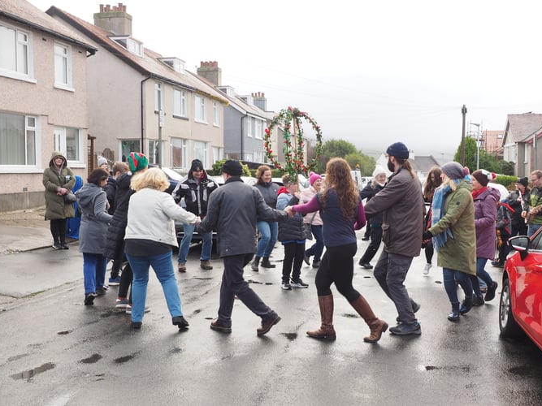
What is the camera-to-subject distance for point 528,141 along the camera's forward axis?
56.0m

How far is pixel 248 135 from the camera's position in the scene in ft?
161

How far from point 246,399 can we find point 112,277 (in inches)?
201

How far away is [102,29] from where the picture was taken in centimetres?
3426

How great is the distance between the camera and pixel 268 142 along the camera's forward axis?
32.3ft

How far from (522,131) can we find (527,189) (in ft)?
173

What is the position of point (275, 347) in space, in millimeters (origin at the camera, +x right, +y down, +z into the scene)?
(48, 1429, 5879)

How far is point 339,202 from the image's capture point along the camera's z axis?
6041 millimetres

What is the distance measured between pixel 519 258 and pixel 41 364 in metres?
4.61

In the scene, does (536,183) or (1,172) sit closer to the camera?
(536,183)

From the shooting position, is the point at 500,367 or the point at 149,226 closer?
the point at 500,367

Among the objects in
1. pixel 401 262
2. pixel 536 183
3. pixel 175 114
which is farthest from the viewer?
pixel 175 114

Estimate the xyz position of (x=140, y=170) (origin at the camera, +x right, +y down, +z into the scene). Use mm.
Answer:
(-1576, -399, 7276)

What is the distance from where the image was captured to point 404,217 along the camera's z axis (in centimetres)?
632

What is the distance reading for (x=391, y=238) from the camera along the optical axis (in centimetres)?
638

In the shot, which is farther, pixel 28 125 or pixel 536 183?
pixel 28 125

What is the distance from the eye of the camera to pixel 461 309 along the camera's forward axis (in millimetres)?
7355

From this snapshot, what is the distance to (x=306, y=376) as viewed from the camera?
5.02 meters

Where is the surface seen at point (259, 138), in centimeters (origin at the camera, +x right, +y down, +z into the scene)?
(-99, -564, 5213)

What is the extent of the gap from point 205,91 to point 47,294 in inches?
1218

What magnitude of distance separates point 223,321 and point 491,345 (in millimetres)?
2802

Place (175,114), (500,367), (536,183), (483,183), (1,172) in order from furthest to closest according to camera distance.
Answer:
(175,114)
(1,172)
(536,183)
(483,183)
(500,367)

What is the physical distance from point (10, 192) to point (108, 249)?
12470mm
